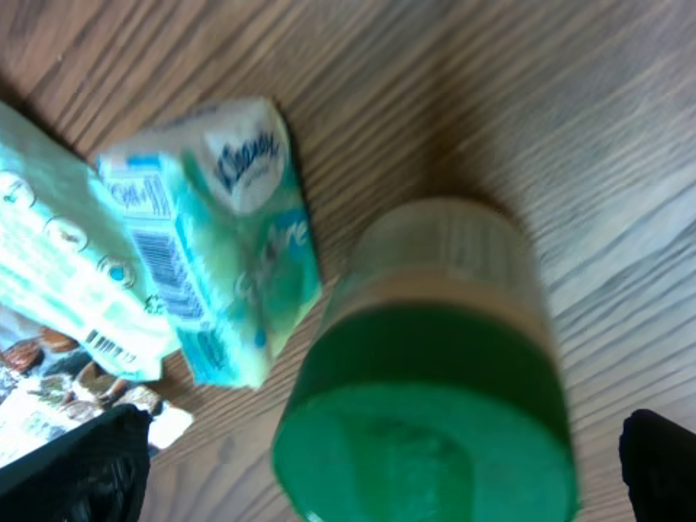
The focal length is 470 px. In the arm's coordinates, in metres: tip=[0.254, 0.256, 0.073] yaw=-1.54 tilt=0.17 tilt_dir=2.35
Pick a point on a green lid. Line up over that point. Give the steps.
Green lid: pixel (422, 435)
Going straight down, the gripper lands at: (396, 430)
Gap right in the image: about 0.006 m
Gap up in the image: about 0.006 m
Image right, in the arm's axes = (cos(yaw), sin(yaw)) = (cos(-1.54), sin(-1.54)) = (0.031, -1.000)
Image up, in the arm's axes = (-sin(yaw), cos(yaw)) = (1.000, 0.031)
Move = gap right * image right + gap up * image up = 0.006 * (0.031, -1.000) + 0.006 * (1.000, 0.031) = (0.006, -0.006) m
Goal = tip + move = (0.254, 0.256) + (0.006, -0.006) = (0.260, 0.250) m
Length of the move = sqrt(0.006^2 + (-0.006)^2) = 0.008 m
Lined up to begin with (within 0.02 m)? 0.008 < 0.02, so yes
